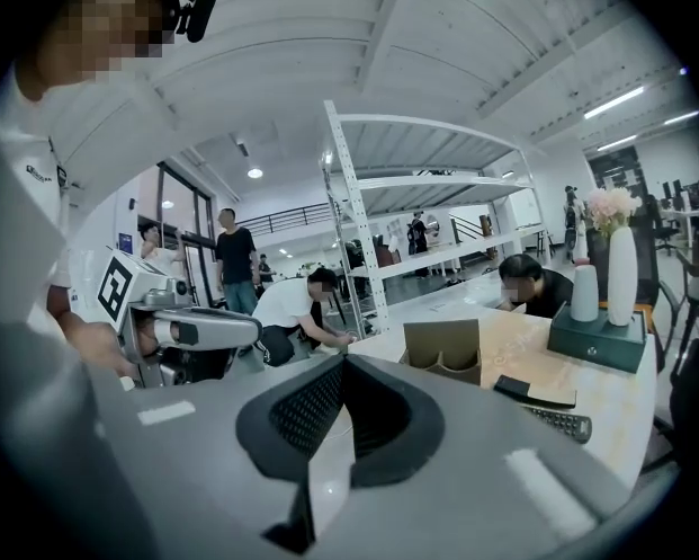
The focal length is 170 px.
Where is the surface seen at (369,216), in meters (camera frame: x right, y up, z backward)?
(0.168, 0.521, -1.350)

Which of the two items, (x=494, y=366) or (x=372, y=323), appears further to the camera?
(x=372, y=323)

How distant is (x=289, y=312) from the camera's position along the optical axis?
4.449 ft

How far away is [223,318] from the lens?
146 mm

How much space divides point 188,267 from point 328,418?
550.1 centimetres

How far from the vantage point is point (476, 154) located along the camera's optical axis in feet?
4.016

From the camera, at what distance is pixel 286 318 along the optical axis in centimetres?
136.5

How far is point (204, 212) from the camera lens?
462.9 cm

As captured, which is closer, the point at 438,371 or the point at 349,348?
the point at 438,371

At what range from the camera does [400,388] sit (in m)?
0.070

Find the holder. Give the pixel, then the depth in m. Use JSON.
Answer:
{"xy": [442, 348], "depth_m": 0.326}

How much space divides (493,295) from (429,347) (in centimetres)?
107.8

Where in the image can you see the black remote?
(558, 423)

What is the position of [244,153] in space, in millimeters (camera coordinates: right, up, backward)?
(-2953, 3526, -3642)

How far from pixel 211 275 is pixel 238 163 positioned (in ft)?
11.937

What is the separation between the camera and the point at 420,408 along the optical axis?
56mm

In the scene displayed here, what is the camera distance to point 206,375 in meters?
0.157

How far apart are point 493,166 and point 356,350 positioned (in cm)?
251.6
